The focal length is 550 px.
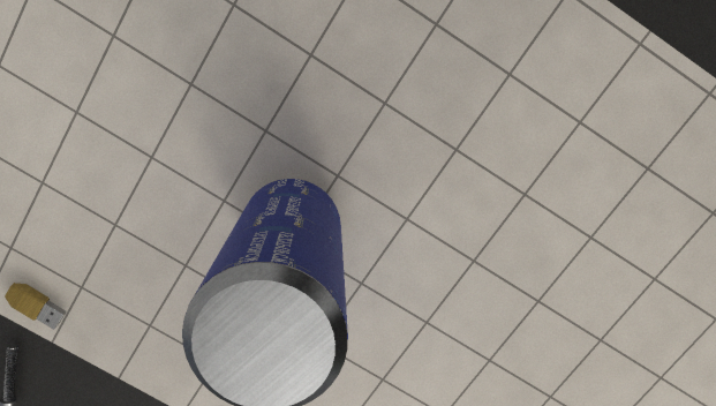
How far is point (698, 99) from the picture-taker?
0.291 meters

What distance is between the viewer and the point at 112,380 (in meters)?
0.316

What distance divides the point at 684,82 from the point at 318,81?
7.11 inches

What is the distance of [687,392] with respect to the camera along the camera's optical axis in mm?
334

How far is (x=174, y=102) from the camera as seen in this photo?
0.278 m

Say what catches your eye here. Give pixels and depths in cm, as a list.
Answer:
- can [272,303]: 16.4 cm
- plug [34,305]: 29.3 cm
- bolt [9,378]: 30.5 cm

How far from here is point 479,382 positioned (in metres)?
0.326

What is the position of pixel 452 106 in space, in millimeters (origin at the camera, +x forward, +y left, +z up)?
(286, -47, 49)

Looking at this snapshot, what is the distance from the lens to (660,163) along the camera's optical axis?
29.9 cm

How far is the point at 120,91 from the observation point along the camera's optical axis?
0.275 meters

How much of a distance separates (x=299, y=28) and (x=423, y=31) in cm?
6.1

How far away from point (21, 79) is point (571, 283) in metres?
0.313

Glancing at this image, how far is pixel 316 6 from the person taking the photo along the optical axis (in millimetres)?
270

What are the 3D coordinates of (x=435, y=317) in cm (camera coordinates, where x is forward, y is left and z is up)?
(31.5, -4.3, -6.5)
